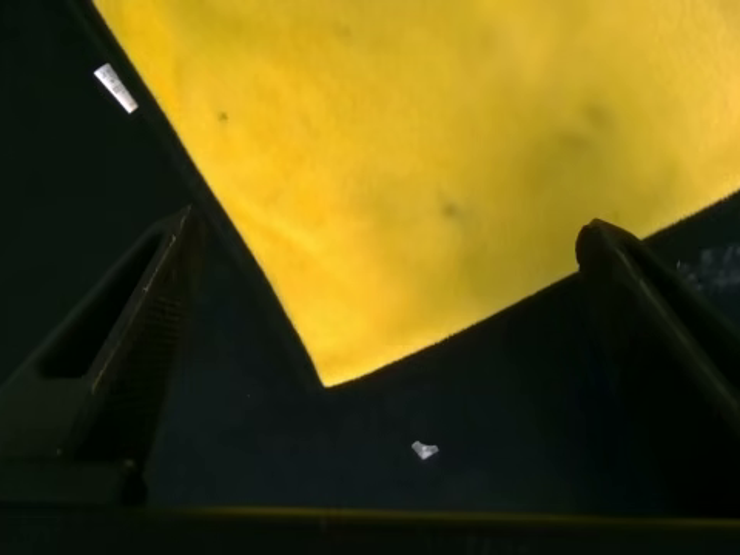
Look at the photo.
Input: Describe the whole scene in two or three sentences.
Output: A yellow cloth with a few darker spots lies on a dark surface, with one of its corners pointing toward the bottom of the view. Two small pale scraps lie on the dark surface near it. Dark gripper fingers reach in from the left and right sides.
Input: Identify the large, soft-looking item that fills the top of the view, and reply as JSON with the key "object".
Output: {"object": "yellow cloth"}
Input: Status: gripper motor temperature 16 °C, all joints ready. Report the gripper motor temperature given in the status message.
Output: The gripper motor temperature is 16 °C.
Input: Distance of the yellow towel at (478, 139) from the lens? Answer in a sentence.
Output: It's roughly 25.3 centimetres from the lens.
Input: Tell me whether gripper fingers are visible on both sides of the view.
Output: Yes, on both sides.
